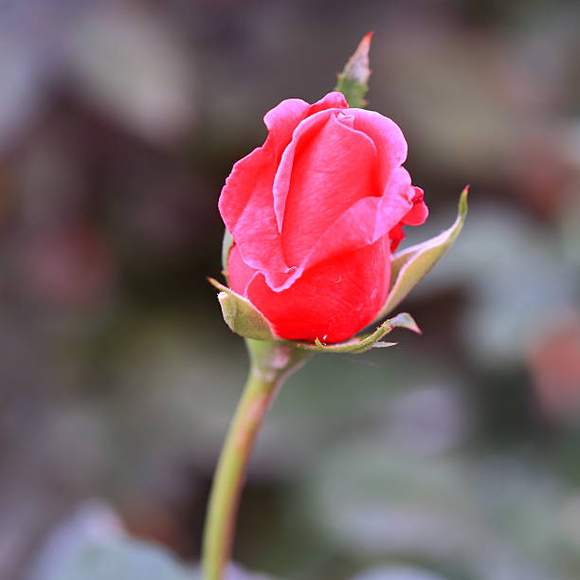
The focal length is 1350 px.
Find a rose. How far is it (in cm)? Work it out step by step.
Pixel: (319, 217)
Edges: (297, 338), (340, 94)
Span in the image = √((340 − 297)² + (338 − 94)²) = 248 px
Actual span ≈ 3.7 cm
Distance from the camera = focal length × actual span / span in the image = 1350 × 3.7 / 248 = 20.1 cm
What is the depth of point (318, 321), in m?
0.21
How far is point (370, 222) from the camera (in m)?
0.20
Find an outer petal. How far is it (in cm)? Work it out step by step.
Pixel: (259, 182)
Edges: (245, 260), (293, 99)
Span in the image = √((293 − 245)² + (260 − 99)²) = 168 px
Actual span ≈ 2.5 cm
Distance from the camera = focal length × actual span / span in the image = 1350 × 2.5 / 168 = 20.1 cm
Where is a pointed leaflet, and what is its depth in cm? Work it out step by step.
Pixel: (421, 260)
Edges: (376, 318), (467, 188)
Span in the image = √((467 − 376)² + (318 − 188)²) = 159 px
Actual span ≈ 2.5 cm
Distance from the camera = focal length × actual span / span in the image = 1350 × 2.5 / 159 = 21.2 cm
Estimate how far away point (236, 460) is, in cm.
23.0
